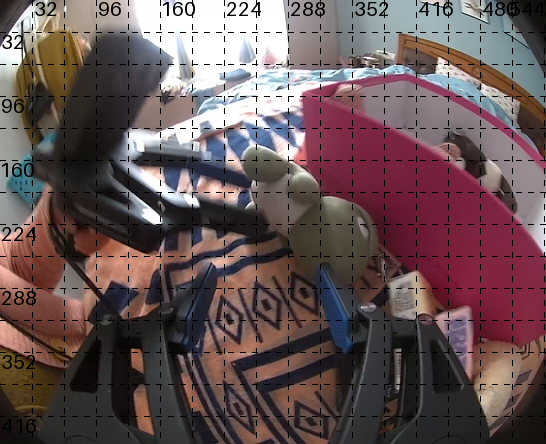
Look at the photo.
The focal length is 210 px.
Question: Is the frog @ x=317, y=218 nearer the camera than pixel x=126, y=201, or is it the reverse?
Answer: Pixel x=126, y=201.

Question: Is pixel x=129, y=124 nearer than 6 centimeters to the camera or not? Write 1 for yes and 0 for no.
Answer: 0

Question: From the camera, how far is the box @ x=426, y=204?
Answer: 11.0 centimeters.

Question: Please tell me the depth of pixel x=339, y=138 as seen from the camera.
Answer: 15.8 centimeters.

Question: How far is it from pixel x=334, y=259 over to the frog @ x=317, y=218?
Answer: 2.8 centimeters.

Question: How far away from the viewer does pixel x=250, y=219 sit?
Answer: 12.5 centimeters.

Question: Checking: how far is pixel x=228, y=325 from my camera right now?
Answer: 13.9 centimeters.

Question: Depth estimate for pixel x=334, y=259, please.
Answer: 12.4 centimeters.

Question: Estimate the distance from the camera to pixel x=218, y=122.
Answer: 37.9 centimeters.

